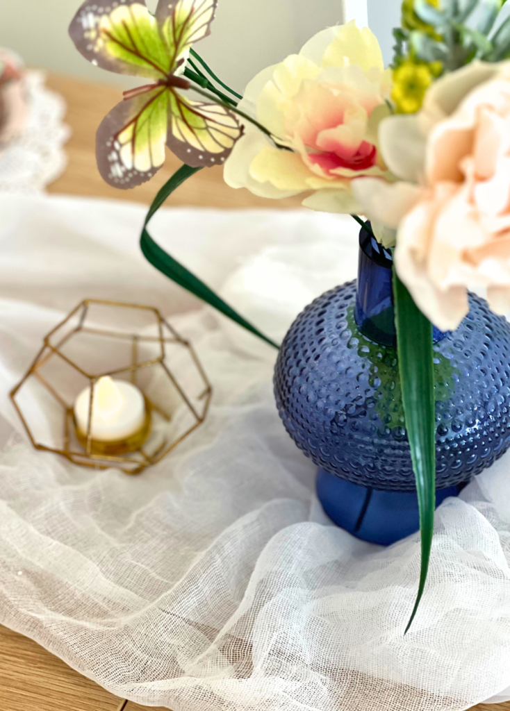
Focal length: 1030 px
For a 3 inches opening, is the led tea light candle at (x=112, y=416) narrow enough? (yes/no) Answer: yes
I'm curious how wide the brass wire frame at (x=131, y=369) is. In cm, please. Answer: 10.4 centimetres
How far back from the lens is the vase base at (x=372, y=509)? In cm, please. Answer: 47.0 centimetres
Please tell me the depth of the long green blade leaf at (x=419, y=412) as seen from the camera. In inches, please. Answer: 14.2 inches
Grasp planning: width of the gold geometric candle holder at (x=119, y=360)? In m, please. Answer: 0.105 metres
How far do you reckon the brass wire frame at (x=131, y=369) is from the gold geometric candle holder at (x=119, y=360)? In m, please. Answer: 0.033 metres
